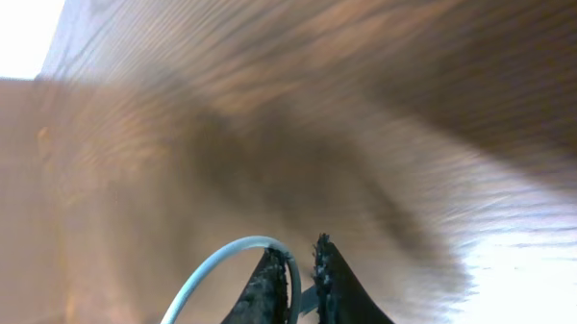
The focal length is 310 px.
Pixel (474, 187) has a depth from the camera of 5.2 inches.
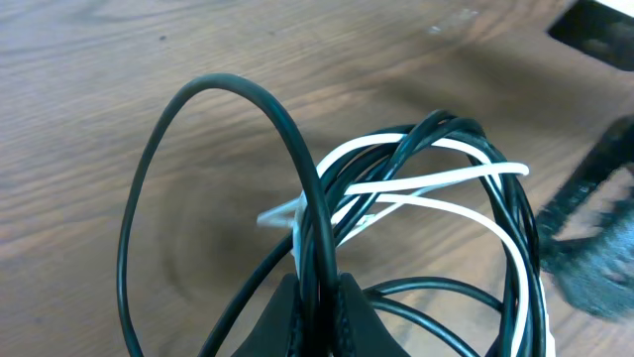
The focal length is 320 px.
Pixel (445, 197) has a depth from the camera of 11.5 inches.
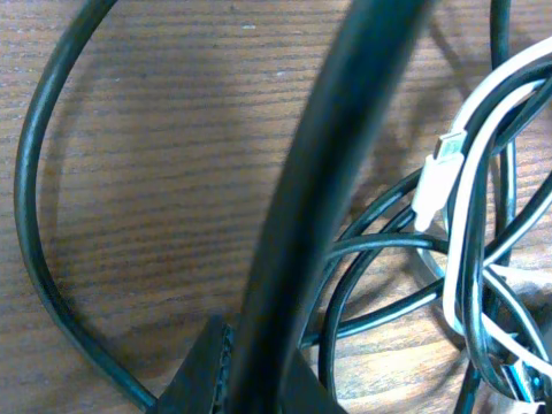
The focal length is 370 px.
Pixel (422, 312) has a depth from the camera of 5.2 inches.
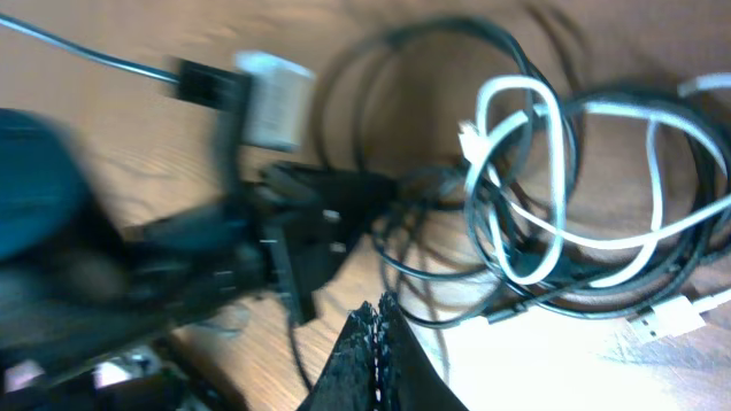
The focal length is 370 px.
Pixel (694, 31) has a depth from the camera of 6.9 inches.
